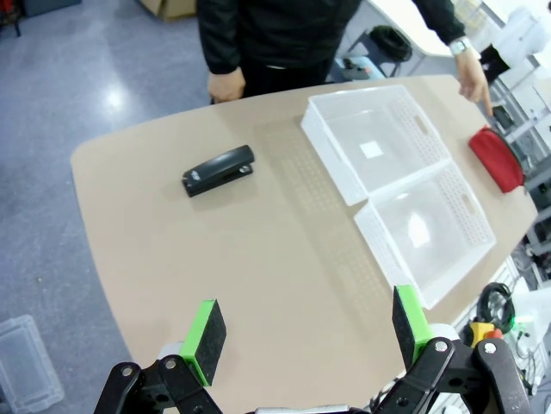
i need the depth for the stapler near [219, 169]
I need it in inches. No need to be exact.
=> about 18 inches
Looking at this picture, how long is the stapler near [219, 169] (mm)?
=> about 118 millimeters
